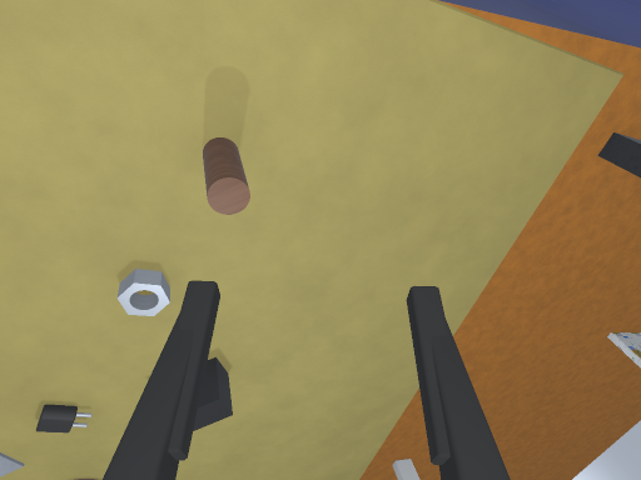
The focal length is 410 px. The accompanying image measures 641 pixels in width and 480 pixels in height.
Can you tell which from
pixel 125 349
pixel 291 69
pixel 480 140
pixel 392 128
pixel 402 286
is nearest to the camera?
pixel 291 69

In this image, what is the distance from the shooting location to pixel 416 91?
344 millimetres

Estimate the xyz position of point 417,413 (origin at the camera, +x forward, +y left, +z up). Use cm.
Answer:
(257.6, -61.4, -109.7)

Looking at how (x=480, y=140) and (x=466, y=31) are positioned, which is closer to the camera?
(x=466, y=31)

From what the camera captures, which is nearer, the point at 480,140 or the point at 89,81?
the point at 89,81

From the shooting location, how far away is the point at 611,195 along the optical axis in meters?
1.862

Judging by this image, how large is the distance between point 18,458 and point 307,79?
537 mm

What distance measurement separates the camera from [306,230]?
1.304 ft

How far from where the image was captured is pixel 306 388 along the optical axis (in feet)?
1.806

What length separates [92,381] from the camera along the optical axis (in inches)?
17.23

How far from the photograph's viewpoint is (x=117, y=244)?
352mm

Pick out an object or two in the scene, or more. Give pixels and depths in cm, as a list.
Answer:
- nut [144, 300]: 38.4 cm
- charger [59, 419]: 43.3 cm
- cylinder [224, 176]: 26.8 cm

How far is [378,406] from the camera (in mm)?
632

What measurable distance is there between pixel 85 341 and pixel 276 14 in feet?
1.147

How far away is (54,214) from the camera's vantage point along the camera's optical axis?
12.67 inches

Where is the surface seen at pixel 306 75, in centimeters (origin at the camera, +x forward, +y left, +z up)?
(31.2, 1.1, 12.6)

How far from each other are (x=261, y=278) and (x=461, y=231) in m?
0.228

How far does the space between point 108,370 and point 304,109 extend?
0.342 meters
